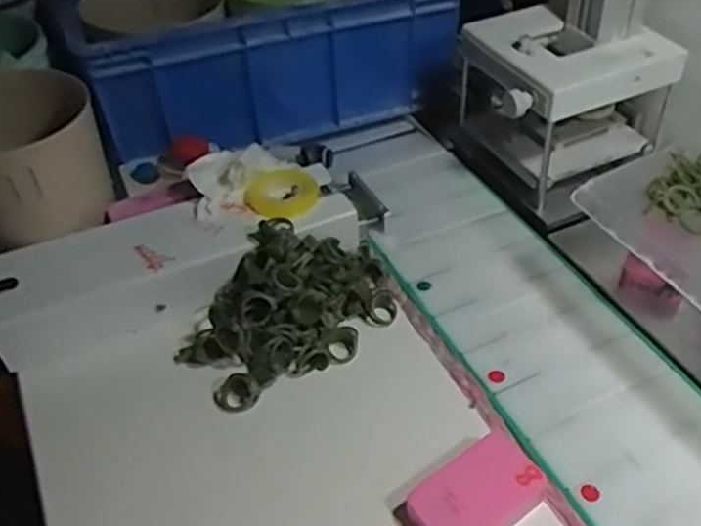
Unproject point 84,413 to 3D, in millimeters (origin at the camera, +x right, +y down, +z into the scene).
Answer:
(-167, 95, 453)

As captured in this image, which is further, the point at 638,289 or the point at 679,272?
the point at 638,289

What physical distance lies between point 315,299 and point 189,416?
11.1cm

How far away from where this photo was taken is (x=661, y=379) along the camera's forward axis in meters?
0.43

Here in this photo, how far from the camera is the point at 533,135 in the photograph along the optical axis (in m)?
0.59

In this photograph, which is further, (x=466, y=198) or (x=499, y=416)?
(x=466, y=198)

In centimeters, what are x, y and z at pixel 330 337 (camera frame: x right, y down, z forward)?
(-1.2, 4.9, 46.0)

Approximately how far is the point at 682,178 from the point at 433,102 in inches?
12.70

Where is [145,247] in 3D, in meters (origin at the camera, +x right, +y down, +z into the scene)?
(-0.139, -0.009, 0.496)

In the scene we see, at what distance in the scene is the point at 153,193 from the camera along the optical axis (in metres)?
0.55

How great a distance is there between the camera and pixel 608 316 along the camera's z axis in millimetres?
472

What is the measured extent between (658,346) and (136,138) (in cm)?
43.2

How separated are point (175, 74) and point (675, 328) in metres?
0.42

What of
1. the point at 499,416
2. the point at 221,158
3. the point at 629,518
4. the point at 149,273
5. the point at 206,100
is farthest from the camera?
the point at 206,100

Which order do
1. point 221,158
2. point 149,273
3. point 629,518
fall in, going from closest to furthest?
point 629,518, point 149,273, point 221,158

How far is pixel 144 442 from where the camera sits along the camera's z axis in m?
0.44

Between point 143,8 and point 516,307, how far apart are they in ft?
1.39

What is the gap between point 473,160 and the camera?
0.63 m

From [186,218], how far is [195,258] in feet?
0.14

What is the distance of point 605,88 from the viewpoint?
0.51 m

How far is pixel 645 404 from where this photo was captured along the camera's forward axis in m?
0.41

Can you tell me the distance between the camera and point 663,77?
1.758 ft

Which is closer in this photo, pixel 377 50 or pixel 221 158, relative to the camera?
pixel 221 158
